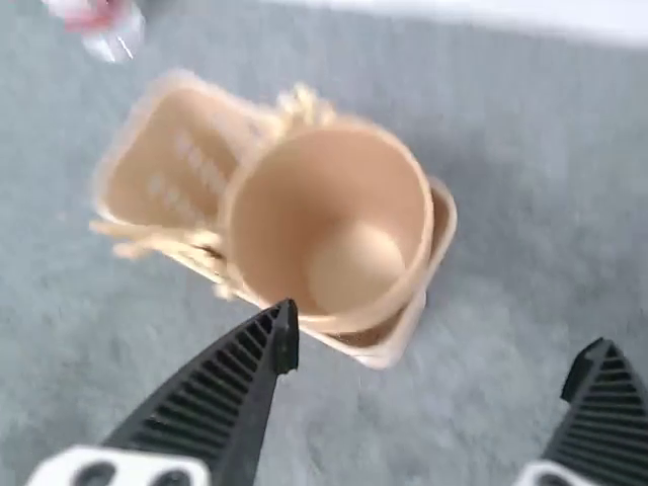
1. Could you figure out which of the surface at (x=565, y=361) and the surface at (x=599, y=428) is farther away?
The surface at (x=565, y=361).
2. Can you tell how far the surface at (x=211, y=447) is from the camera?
About 8.2 cm.
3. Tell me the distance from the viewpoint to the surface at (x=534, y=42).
About 36.9 cm.
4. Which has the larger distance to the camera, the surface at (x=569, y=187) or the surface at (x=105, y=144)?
The surface at (x=105, y=144).
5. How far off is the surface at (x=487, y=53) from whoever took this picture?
About 37.2 cm.
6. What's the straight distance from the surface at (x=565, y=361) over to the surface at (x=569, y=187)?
About 12.3 cm.
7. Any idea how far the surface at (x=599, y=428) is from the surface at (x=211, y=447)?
About 7.2 cm.
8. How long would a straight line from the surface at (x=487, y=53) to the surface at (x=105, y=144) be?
About 33.5 cm.
